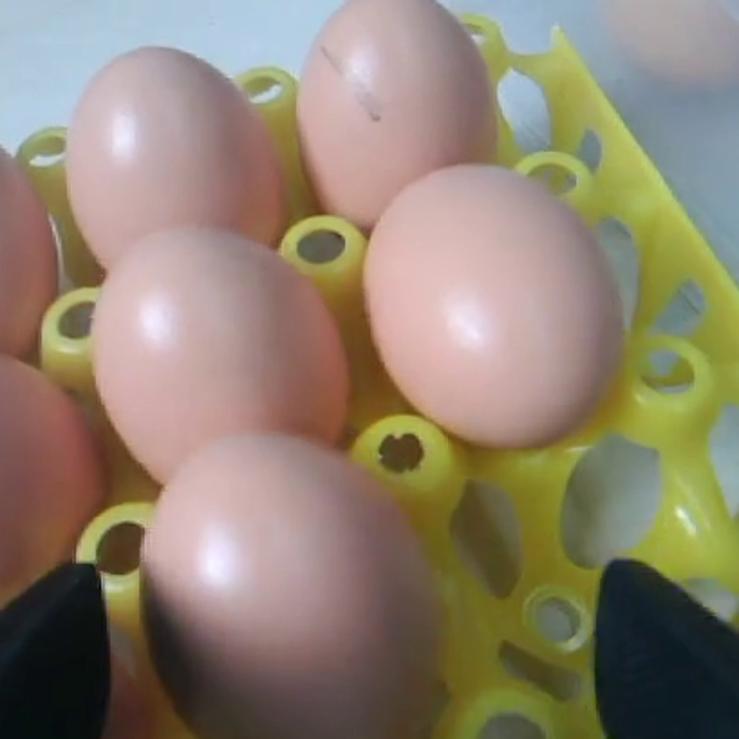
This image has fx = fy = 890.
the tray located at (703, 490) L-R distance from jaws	Right: 60 millimeters.
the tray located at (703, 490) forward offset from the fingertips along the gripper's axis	35 millimeters.
